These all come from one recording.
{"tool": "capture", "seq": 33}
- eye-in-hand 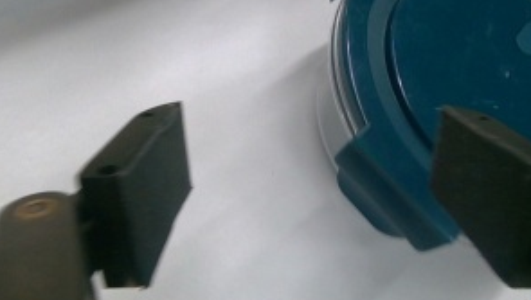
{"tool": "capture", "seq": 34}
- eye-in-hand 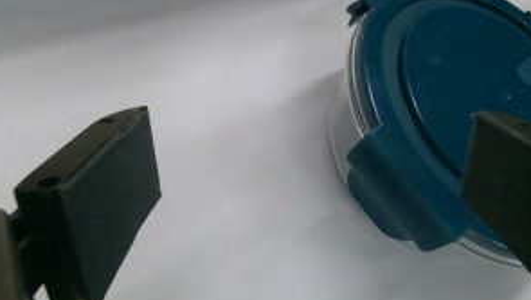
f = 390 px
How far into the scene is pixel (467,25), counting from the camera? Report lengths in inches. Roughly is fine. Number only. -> 7
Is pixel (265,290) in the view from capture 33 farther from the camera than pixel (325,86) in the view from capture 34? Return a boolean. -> False
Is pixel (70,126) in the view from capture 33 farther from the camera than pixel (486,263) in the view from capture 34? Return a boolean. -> False
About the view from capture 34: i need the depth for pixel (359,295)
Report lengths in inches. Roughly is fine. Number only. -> 7
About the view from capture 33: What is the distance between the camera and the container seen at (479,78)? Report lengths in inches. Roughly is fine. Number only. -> 6
